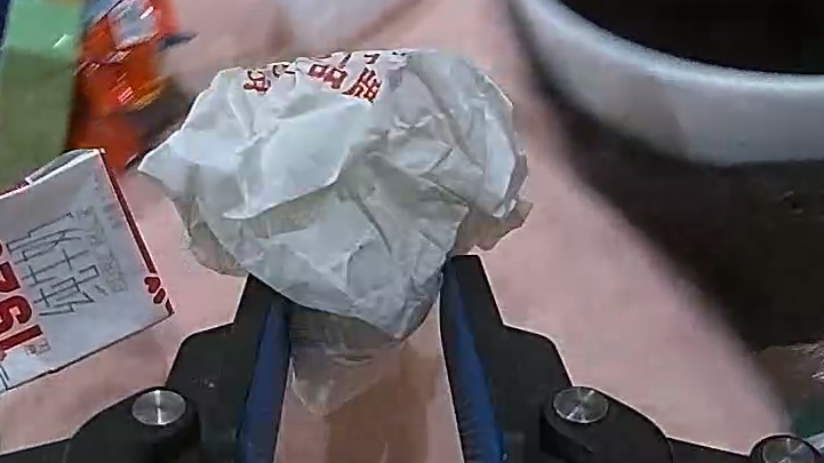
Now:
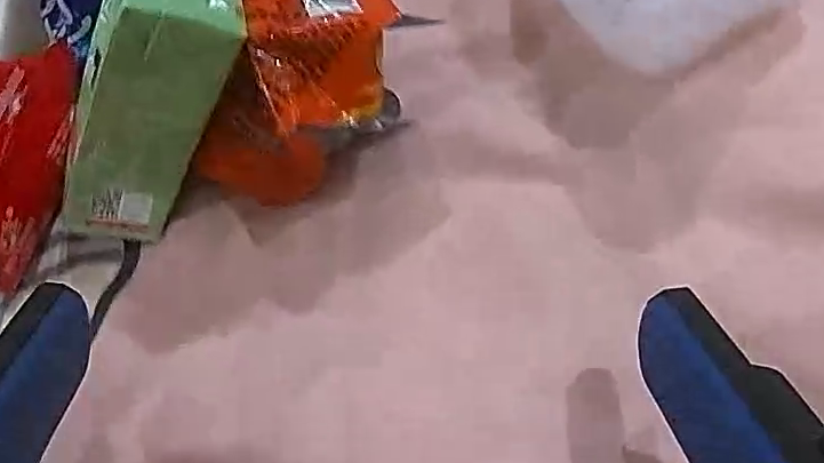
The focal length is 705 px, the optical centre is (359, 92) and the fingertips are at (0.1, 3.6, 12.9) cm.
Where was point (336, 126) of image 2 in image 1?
[133, 109]
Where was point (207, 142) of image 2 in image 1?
[71, 135]
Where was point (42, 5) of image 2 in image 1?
out of view
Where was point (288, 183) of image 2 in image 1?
[119, 152]
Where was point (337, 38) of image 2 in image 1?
[131, 55]
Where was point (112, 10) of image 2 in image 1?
[4, 55]
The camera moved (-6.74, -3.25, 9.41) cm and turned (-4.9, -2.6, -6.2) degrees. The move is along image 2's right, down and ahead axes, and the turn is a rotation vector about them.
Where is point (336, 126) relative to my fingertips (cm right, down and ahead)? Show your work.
In image 1: (133, 109)
Lens distortion: small
With the camera's turn undone = (133, 109) rotated by (4.9, 2.6, 6.2) degrees = (170, 26)
Shift in x = 170 - 336 = -166 px
Pixels from centre = 170 - 359 = -189 px
Depth = (focal length · move right - pixels from centre · move ahead) / shift = (705 · (-6.74) - (-189) · 9.41) / (-166) = (-4751.7 - (-1778.49)) / (-166) = -2973.21 / (-166) = 17.9 cm
Right of the camera = (x - centre x) · depth / focal length = (336 - 359) · 17.9 / 705 = -0.6 cm
Down from the camera = (y - centre y) · depth / focal length = (126 - 92) · 17.9 / 705 = 0.9 cm
Offset = (right, down, depth) - fingertips = (-0.6, 0.9, 17.9) - (0.1, 3.6, 12.9) = (-0.7, -2.7, 5.0) cm
Would the fingertips close on that exact spot? no
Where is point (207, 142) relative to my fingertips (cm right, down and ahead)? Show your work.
In image 1: (71, 135)
Lens distortion: too large to triangulate
Estimated depth ≈ 19.2 cm
Right of the camera = (x - centre x) · depth / focal length = (207 - 359) · 19.2 / 705 = -4.1 cm
Down from the camera = (y - centre y) · depth / focal length = (142 - 92) · 19.2 / 705 = 1.4 cm
Offset = (right, down, depth) - fingertips = (-4.1, 1.4, 19.2) - (0.1, 3.6, 12.9) = (-4.2, -2.2, 6.3) cm
Would the fingertips close on that exact spot? no
